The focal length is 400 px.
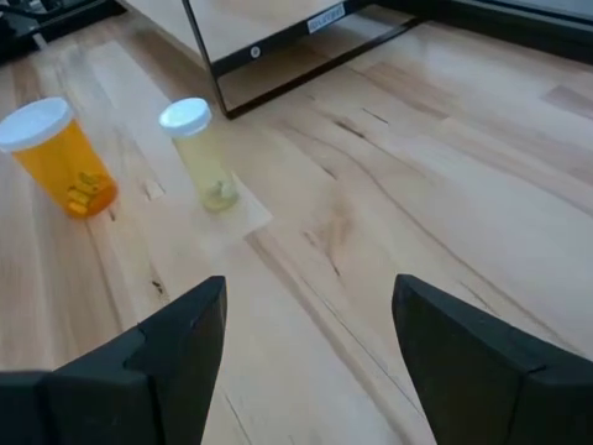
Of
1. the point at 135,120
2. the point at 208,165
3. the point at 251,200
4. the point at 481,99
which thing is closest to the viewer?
the point at 208,165

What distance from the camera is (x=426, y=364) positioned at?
89 mm

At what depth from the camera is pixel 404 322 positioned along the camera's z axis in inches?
3.91

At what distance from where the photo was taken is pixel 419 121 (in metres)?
0.262

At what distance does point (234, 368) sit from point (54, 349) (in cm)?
9.6

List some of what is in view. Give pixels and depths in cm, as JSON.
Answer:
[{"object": "orange bottle", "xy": [59, 155], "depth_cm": 22.4}, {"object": "pale yellow bottle", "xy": [201, 155], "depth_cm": 21.2}]

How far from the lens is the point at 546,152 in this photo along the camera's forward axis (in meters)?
0.223

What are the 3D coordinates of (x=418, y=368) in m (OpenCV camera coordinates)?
(0.027, 0.033, 0.093)

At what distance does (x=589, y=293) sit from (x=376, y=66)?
22.3cm

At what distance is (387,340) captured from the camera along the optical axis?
0.167 metres

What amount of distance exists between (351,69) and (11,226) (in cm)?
27.9

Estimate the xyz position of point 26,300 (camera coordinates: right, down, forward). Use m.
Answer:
(-0.153, 0.045, 0.217)

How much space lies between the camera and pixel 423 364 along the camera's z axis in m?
0.090

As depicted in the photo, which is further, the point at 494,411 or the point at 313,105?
the point at 313,105

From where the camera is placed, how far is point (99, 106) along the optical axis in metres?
0.368

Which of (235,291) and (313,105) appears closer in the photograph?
(235,291)

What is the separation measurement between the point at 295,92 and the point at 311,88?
1.3 centimetres

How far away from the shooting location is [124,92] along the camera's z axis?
0.381m
